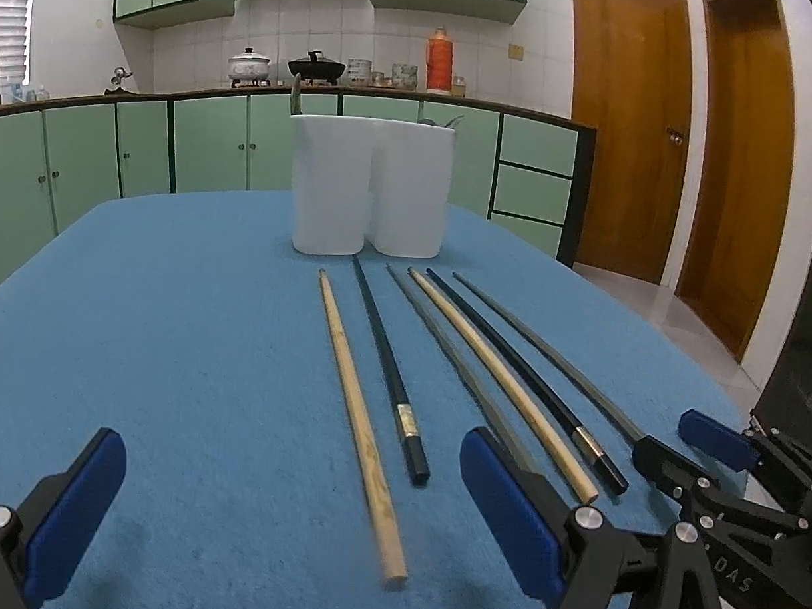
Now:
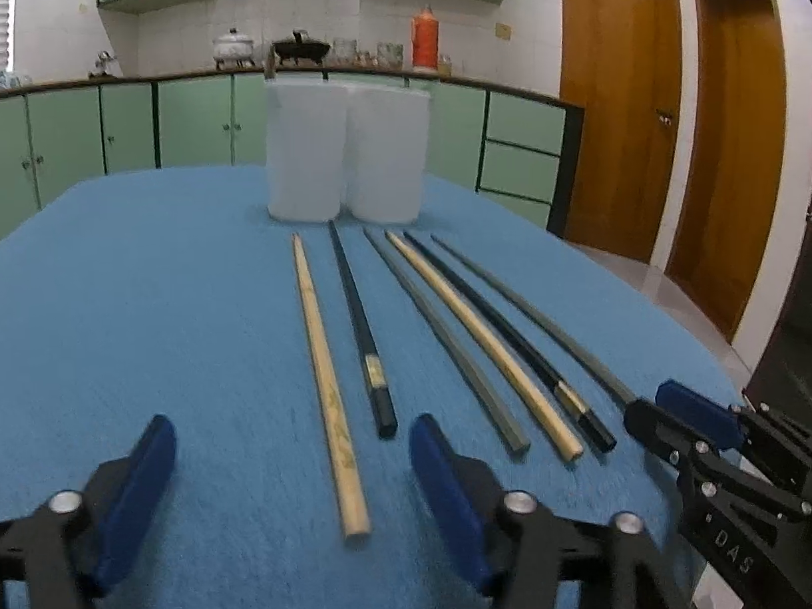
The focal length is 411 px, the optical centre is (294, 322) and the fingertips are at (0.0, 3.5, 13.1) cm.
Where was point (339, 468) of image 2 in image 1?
[379, 518]
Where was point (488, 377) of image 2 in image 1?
[511, 423]
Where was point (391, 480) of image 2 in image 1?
[425, 527]
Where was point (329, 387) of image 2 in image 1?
[365, 436]
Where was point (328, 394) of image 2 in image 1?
[365, 443]
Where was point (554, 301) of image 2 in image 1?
[571, 341]
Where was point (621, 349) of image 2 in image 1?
[633, 388]
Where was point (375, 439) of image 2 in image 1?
[409, 488]
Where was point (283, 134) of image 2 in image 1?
[311, 169]
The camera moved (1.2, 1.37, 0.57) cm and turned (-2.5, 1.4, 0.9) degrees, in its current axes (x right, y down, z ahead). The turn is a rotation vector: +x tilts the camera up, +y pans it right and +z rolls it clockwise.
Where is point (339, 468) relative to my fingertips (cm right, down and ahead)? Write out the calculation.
In image 1: (379, 518)
Lens distortion: too large to triangulate
Depth ≈ 12.2 cm
Right of the camera ≈ 1.4 cm
Down from the camera ≈ 4.6 cm
From the fingertips = (right, down, depth) - fingertips = (1.4, 4.6, 12.2) - (0.0, 3.5, 13.1) = (1.4, 1.1, -0.9) cm
Between the fingers? yes
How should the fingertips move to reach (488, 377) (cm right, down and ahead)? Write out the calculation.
In image 1: (511, 423)
Lens distortion: too large to triangulate
Depth ≈ 16.9 cm
Right of the camera ≈ 8.7 cm
Down from the camera ≈ 2.5 cm
From the fingertips = (right, down, depth) - fingertips = (8.7, 2.5, 16.9) - (0.0, 3.5, 13.1) = (8.7, -1.0, 3.8) cm
Between the fingers? no
